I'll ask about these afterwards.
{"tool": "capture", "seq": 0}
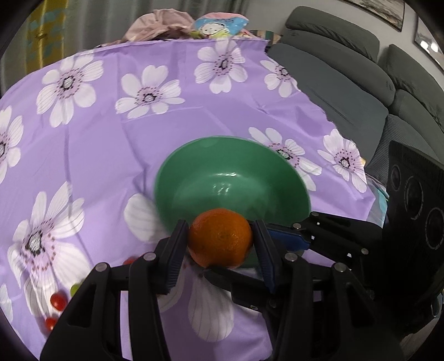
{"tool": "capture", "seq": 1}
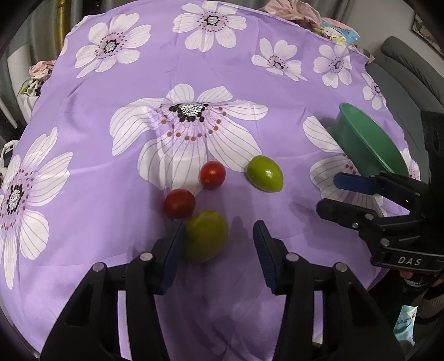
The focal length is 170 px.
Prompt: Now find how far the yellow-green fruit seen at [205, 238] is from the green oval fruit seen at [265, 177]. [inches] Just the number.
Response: 3.5

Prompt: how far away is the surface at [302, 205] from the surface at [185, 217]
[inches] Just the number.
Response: 5.4

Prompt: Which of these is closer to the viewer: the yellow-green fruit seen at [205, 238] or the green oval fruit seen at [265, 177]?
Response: yellow-green fruit

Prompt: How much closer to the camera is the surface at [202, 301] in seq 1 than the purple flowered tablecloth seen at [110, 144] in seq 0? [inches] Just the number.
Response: 7.8

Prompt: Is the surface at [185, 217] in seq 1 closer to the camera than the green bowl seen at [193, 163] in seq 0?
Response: Yes.

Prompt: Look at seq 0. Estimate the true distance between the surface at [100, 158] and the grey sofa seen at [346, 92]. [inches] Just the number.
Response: 34.9

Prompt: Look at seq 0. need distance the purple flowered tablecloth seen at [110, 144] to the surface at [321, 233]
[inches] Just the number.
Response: 15.8

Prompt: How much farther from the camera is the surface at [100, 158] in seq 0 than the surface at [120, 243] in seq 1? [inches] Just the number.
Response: 6.5

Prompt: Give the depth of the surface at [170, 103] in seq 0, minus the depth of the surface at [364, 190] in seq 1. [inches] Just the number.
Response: 13.5

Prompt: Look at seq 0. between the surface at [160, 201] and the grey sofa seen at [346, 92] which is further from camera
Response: grey sofa seen at [346, 92]

